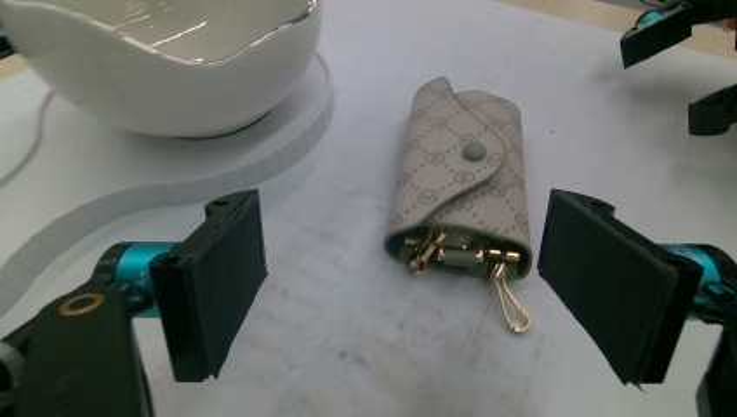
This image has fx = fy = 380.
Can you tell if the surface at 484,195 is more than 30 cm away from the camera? No.
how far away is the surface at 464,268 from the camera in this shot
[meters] ~0.166 m.
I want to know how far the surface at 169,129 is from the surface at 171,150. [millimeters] ~28 mm.
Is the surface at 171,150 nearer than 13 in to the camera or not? Yes.
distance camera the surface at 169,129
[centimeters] ~16.9 cm.
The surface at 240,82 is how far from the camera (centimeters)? ~15.8 cm.
